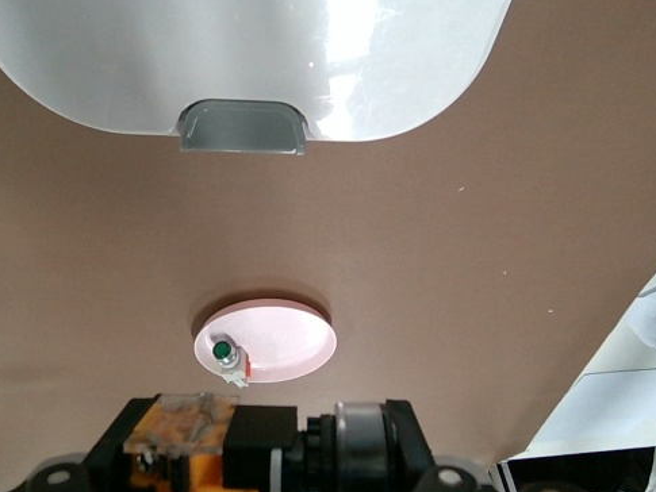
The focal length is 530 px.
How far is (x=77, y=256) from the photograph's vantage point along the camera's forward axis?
0.54 metres

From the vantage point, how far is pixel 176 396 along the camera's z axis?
0.14m

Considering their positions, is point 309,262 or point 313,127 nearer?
point 313,127

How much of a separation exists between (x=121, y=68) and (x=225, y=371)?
52.8 centimetres

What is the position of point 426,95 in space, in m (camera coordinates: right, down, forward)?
(0.049, -0.076, 0.264)

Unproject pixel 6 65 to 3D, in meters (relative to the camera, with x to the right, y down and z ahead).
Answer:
(-0.144, -0.081, 0.225)

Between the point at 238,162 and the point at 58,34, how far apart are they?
258 millimetres

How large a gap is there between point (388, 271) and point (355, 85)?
1.252 feet

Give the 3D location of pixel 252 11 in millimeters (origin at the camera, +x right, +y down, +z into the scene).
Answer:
(-32, -100, 220)

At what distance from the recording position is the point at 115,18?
0.705 ft

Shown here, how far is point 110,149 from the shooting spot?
1.456ft

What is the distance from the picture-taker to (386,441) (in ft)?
0.43

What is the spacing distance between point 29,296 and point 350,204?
37.8 centimetres

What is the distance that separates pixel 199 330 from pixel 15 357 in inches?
9.74

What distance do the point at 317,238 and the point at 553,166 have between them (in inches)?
9.68

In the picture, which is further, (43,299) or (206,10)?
(43,299)

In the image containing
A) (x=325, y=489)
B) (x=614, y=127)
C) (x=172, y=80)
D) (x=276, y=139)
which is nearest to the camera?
(x=325, y=489)

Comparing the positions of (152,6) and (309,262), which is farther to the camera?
(309,262)

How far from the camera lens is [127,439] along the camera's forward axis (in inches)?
4.97

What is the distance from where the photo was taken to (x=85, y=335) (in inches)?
25.37

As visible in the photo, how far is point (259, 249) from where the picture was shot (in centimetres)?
56.2

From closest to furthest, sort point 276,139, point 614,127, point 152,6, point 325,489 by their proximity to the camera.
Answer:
point 325,489, point 152,6, point 276,139, point 614,127

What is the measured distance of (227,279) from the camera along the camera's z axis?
1.949 feet
